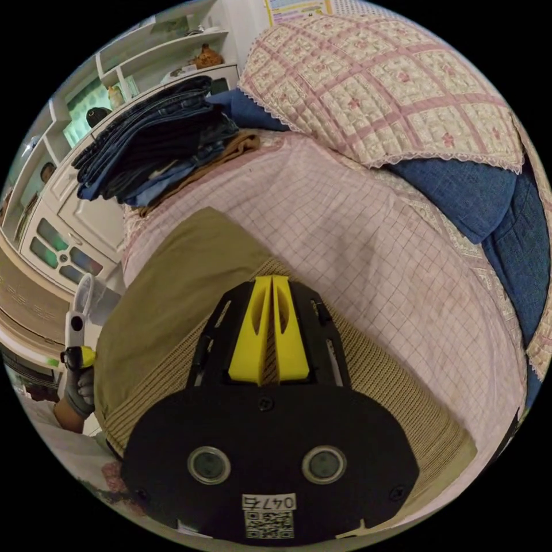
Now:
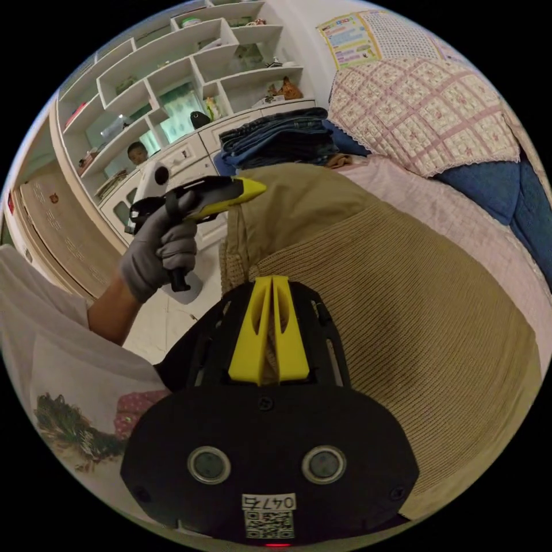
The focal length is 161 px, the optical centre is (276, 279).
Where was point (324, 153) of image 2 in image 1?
[217, 138]
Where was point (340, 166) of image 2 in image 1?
[238, 154]
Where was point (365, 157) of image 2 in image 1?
[282, 135]
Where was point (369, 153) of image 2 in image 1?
[286, 129]
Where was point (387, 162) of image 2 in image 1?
[309, 143]
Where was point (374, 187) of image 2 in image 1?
[268, 202]
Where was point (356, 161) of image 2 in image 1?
[267, 141]
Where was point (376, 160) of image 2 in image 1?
[292, 140]
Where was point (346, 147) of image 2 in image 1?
[258, 121]
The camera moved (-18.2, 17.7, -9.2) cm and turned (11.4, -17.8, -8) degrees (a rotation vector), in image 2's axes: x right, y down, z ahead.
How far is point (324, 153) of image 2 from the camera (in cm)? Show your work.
Same point in image 1: (217, 138)
Lens distortion: too large to triangulate
Estimated depth ≈ 49.2 cm
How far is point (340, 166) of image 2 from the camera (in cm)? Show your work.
Same point in image 1: (238, 154)
Lens distortion: too large to triangulate
Estimated depth ≈ 48.8 cm
